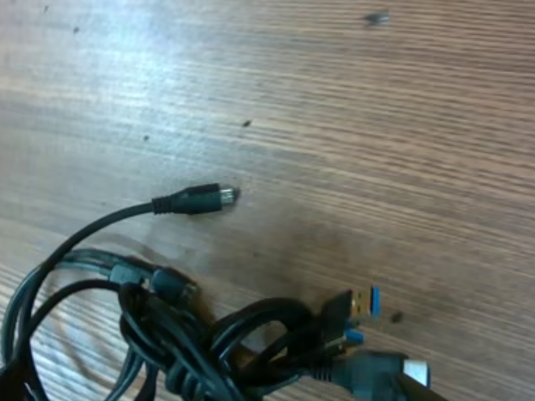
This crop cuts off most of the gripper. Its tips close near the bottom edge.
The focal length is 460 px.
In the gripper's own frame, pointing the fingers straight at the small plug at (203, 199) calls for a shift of 0.1 cm to the left and 2.3 cm down.
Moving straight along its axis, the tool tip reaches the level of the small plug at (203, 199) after 17.0 cm.
